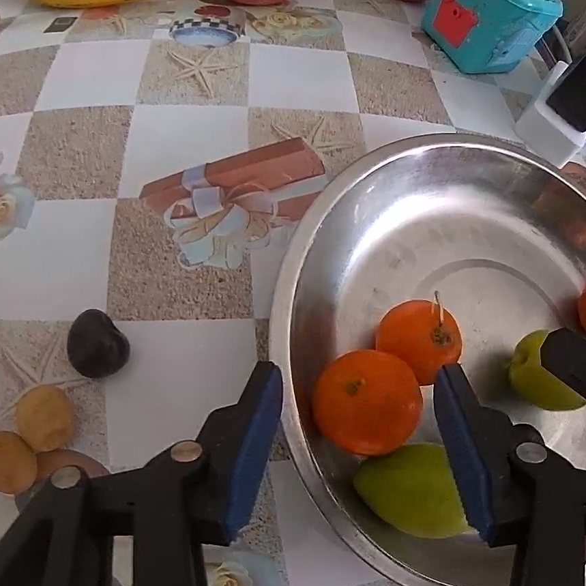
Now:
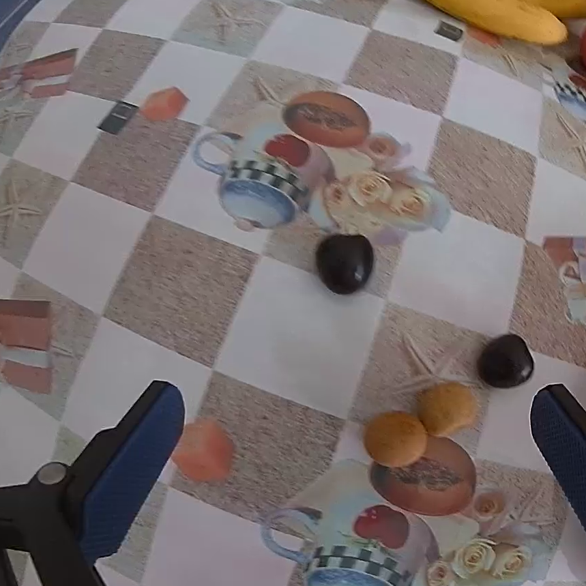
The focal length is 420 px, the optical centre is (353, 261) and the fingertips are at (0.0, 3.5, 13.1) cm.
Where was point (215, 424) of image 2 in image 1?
out of view
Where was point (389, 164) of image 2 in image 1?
out of view
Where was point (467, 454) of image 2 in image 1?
[97, 462]
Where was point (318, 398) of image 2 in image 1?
out of view
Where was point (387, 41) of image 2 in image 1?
out of view
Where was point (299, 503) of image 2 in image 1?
out of view
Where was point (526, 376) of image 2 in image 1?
[121, 354]
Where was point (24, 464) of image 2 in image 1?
out of view
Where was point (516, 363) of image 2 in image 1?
[99, 344]
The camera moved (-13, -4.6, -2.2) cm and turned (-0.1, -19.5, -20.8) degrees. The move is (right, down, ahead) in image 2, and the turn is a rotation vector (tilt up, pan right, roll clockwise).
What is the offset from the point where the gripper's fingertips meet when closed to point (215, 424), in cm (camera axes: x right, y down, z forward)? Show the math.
In image 1: out of view, so can't triangulate
Estimated depth ≈ 17.5 cm
Right of the camera ≈ -6.4 cm
Down from the camera ≈ 7.5 cm
From the fingertips = (right, down, depth) - fingertips = (-6.4, 7.5, 17.5) - (0.0, 3.5, 13.1) = (-6.4, 4.0, 4.4) cm
Between the fingers? no
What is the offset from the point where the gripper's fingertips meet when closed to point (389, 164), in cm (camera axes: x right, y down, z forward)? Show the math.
In image 1: out of view, so can't triangulate
Estimated depth ≈ 23.3 cm
Right of the camera = (x - centre x) * depth / focal length = (389 - 353) * 23.3 / 420 = 2.0 cm
Down from the camera = (y - centre y) * depth / focal length = (164 - 261) * 23.3 / 420 = -5.4 cm
From the fingertips = (right, down, depth) - fingertips = (2.0, -5.4, 23.3) - (0.0, 3.5, 13.1) = (2.0, -8.9, 10.2) cm
Between the fingers? no
